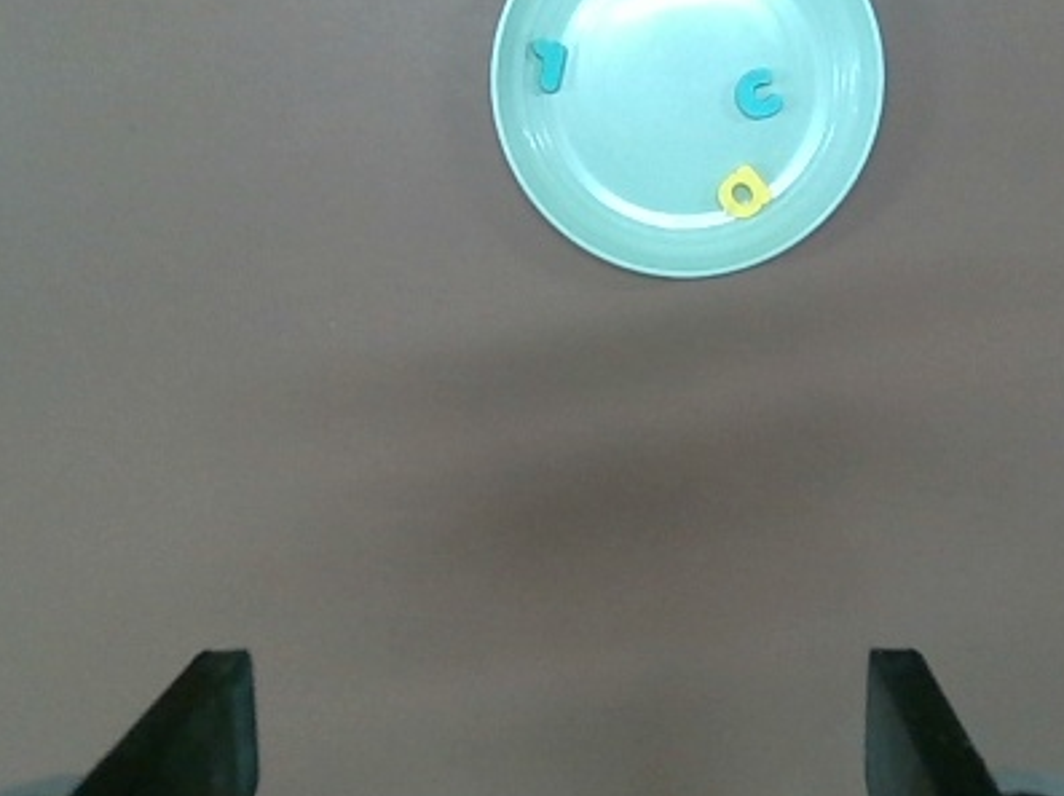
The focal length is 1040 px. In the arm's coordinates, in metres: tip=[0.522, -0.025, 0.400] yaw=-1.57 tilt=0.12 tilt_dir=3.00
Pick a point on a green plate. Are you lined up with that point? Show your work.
Green plate: pixel (639, 175)
Spot straight below the gripper: (623, 246)
Gap right in the picture ≈ 0.008 m
Gap up in the picture ≈ 0.036 m
Picture right, in the arm's axes = (cos(yaw), sin(yaw)) = (cos(-1.57), sin(-1.57)) = (0.001, -1.000)
Picture up, in the arm's axes = (-sin(yaw), cos(yaw)) = (1.000, 0.001)
Move = gap right × picture right + gap up × picture up = 0.008 × (0.001, -1.000) + 0.036 × (1.000, 0.001) = (0.036, -0.008) m
New position = tip + move = (0.522, -0.025) + (0.036, -0.008) = (0.558, -0.033) m
Length of the move = √(0.036² + (-0.008)²) = 0.037 m
Lined up (within 0.02 m)? 0.037 ≥ 0.02, so no
